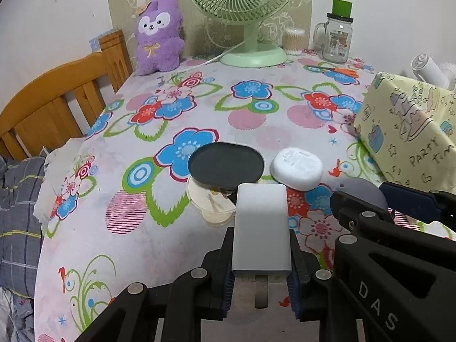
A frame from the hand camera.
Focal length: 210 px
To tow the purple plush farther from the white rectangular charger block at <262, 232>, which way should the robot drag it, right or left? Answer: left
Rebuilding this photo as paper cutout layers, should the white rectangular charger block at <262, 232> be placed in front of the black oval lid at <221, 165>? Answer: yes
In the camera view, does sliding the white rectangular charger block at <262, 232> away from the purple plush mean moving it right or left? Answer: right
Would the white rectangular charger block at <262, 232> need a longer hook than the black oval lid to pull it in to the camera? Answer: no
If the picture were flipped upside down, would the black oval lid be below the purple plush? Answer: no
